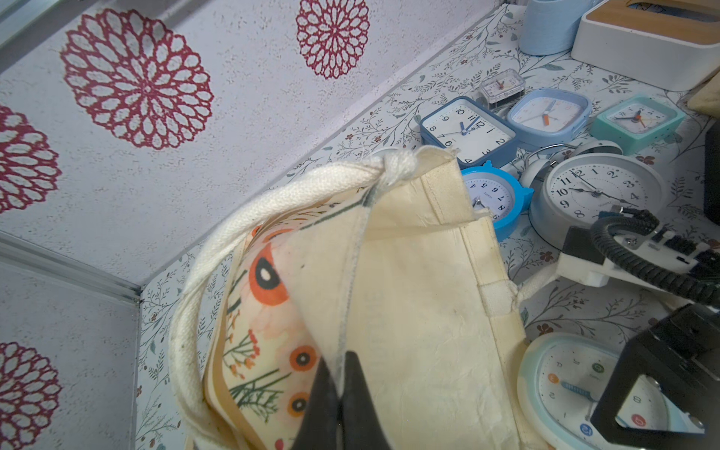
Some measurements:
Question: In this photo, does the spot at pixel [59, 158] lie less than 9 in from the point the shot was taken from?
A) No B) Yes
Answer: A

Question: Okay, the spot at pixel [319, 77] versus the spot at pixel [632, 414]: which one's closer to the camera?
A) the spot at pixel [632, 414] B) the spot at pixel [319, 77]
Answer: A

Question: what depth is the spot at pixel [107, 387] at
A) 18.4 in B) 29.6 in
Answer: A

